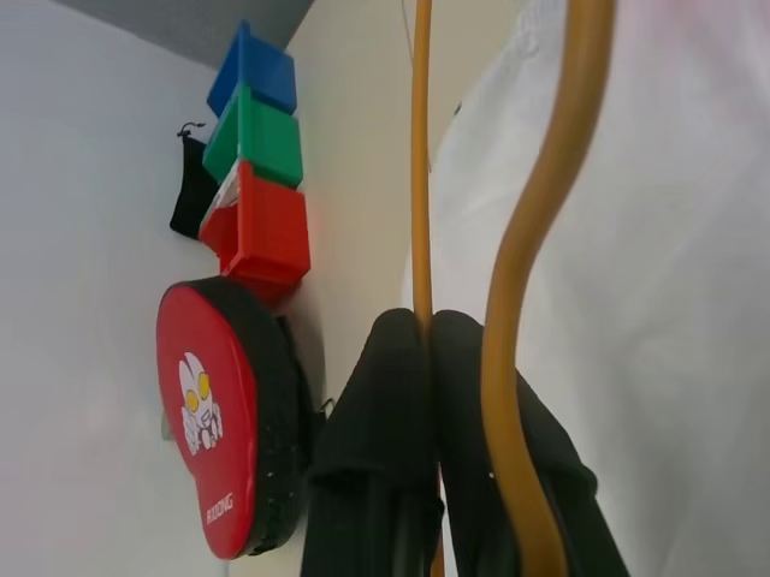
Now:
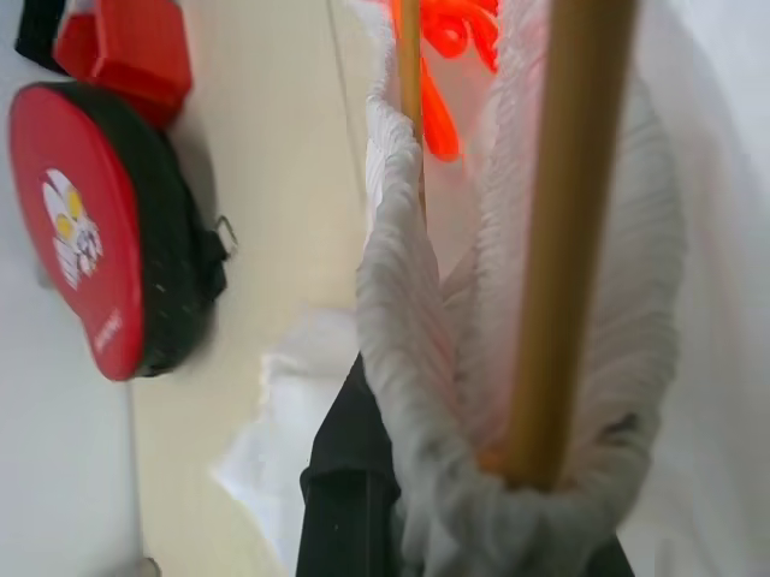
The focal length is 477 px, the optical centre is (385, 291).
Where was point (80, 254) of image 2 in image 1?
[203, 428]
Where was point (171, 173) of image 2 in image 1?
[288, 363]
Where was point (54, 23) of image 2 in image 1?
[203, 211]
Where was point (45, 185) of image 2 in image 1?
[181, 363]
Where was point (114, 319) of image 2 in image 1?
[227, 500]
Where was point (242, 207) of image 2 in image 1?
hidden
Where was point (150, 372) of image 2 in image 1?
[254, 552]
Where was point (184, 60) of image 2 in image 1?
[304, 245]
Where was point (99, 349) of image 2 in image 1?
[210, 522]
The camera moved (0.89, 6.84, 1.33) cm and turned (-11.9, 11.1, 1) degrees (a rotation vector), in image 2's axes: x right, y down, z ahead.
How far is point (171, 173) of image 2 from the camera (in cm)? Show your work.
In image 1: (288, 363)
Lens distortion: small
Corrected for the turn = (288, 363) rotated by (11.9, -11.1, -1) degrees = (188, 267)
Shift in y = 267 - 173 = 94 px
Pixels from centre = 267 - 291 = -24 px
Depth = (focal length · move down - pixels from centre · move ahead) / shift = (477 · 6.84 - (-24) · 1.33) / 94 = (3262.68 - (-31.92)) / 94 = 3294.6 / 94 = 35.0 cm
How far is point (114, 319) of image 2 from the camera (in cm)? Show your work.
In image 1: (227, 500)
Lens distortion: small
Corrected for the turn = (227, 500) rotated by (11.9, -11.1, -1) degrees = (134, 406)
Shift in y = 406 - 319 = 87 px
Pixels from centre = 406 - 291 = 115 px
Depth = (focal length · move down - pixels from centre · move ahead) / shift = (477 · 6.84 - 115 · 1.33) / 87 = (3262.68 - 152.95) / 87 = 3109.73 / 87 = 35.7 cm
